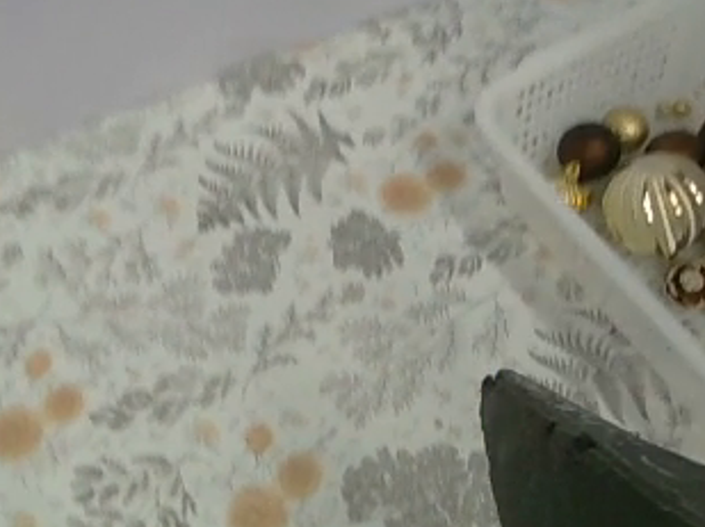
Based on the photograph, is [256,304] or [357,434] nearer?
[357,434]

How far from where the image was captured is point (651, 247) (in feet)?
2.245

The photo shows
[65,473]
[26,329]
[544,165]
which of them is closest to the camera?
[65,473]

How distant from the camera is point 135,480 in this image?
603 mm

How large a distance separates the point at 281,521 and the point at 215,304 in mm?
171

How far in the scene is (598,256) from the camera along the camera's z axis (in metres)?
0.602

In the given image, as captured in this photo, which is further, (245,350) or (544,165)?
(544,165)

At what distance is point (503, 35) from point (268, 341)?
1.235 ft

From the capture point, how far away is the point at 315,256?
705 mm

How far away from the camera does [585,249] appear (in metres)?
0.608

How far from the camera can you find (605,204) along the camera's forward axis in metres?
0.696

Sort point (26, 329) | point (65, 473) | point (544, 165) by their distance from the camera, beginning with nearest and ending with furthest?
point (65, 473), point (26, 329), point (544, 165)

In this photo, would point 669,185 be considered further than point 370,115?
No

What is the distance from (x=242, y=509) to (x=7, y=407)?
0.186 m

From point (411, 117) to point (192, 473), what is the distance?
0.360 metres

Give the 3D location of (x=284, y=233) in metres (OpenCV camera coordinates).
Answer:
(-0.056, -0.024, 0.713)

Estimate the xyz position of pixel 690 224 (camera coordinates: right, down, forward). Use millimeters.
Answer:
(239, -28, 673)

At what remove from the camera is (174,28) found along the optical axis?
0.713 m

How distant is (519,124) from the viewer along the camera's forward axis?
0.709 metres

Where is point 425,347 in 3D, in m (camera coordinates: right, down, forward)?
(0.052, 0.063, 0.675)

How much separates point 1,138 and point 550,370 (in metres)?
0.473

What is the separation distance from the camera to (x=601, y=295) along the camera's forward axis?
68.5 cm

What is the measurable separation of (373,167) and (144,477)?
0.316 m
